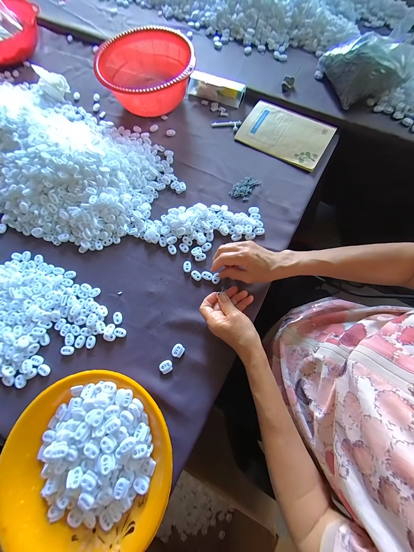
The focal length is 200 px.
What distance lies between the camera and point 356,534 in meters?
0.184

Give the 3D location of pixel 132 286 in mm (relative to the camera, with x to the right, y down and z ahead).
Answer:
(-148, 22, 392)

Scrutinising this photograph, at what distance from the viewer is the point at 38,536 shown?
27.1 centimetres

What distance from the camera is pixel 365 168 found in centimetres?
56.1

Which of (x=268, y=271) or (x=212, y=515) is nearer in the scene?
(x=268, y=271)

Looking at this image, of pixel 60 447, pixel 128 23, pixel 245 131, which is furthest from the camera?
pixel 128 23

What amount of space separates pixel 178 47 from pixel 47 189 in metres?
0.499

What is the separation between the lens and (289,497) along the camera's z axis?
23.9cm

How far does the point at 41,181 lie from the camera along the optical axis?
0.417 metres

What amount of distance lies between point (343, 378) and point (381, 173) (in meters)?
0.630

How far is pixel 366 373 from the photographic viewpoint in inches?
8.27

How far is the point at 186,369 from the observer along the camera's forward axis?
0.342 metres

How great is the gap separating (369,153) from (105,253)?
70.9 centimetres

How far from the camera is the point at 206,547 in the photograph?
0.660 m

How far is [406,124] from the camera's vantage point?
48.5cm

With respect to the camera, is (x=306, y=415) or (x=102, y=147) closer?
(x=306, y=415)

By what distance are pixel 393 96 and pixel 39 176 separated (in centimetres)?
86.0

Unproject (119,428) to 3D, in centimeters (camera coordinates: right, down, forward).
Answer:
(-12.8, 22.2, 28.8)

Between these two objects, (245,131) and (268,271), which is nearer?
(268,271)

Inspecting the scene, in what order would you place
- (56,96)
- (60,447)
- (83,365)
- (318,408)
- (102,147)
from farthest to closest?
(56,96) > (102,147) > (83,365) > (60,447) > (318,408)

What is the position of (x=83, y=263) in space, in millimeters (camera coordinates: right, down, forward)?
(-257, -25, 410)

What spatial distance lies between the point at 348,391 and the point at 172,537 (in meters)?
0.927

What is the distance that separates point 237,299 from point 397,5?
1.087 meters
